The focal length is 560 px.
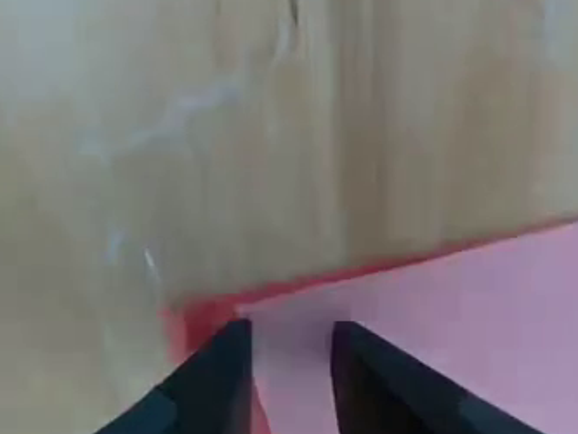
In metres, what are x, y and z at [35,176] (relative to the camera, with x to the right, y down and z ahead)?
(-0.043, -0.007, 0.093)

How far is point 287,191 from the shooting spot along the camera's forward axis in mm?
101

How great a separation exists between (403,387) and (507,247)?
0.046 m

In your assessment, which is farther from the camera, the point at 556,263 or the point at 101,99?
the point at 556,263

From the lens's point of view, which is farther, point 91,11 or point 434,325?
point 434,325

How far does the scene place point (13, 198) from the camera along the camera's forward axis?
0.308ft

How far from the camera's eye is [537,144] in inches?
4.12

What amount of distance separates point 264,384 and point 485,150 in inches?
2.41

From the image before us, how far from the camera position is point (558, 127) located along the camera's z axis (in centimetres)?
10.4

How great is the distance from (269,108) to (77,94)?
0.032m

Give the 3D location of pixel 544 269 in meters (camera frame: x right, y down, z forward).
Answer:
(0.049, 0.010, 0.113)

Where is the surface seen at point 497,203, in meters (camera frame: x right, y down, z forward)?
(0.038, -0.002, 0.107)

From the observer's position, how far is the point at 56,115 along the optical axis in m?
0.091

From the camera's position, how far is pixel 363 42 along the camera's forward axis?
0.094 m

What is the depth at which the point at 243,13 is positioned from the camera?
3.55 inches

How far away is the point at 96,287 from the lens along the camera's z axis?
0.331 ft

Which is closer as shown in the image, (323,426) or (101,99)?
(101,99)

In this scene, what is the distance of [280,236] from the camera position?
103 mm

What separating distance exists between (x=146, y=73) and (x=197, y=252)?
32 mm

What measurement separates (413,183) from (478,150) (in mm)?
12

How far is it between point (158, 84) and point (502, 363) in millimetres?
88
